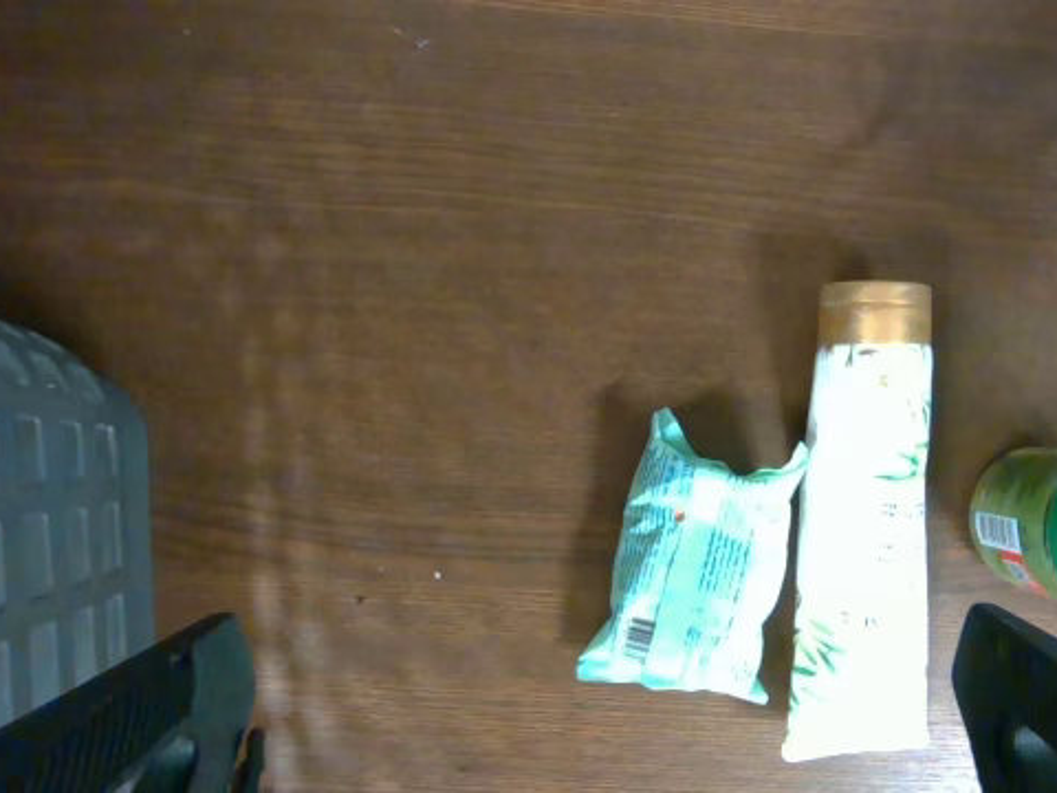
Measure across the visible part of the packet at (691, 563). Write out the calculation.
True span: about 10.1 cm
Opposite edges: (670, 689), (709, 461)
Apparent span = sqrt((709 - 670)^2 + (689 - 461)^2) = 231 px
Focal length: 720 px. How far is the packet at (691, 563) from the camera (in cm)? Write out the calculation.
Distance from the camera = focal length * true span / apparent span = 720 * 10.1 / 231 = 31.5 cm
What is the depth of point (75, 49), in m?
0.344
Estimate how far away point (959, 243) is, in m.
0.355
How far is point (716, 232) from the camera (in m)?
0.351
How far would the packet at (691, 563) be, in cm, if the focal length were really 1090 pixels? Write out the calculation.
Distance from the camera = focal length * true span / apparent span = 1090 * 10.1 / 231 = 47.7 cm
